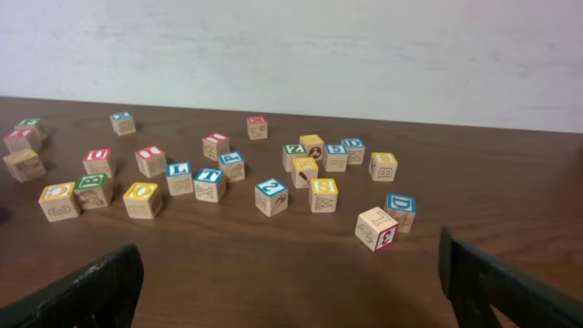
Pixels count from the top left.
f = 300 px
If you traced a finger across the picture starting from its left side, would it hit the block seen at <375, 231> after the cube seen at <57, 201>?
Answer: Yes.
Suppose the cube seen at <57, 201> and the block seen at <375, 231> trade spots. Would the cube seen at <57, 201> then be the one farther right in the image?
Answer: Yes.
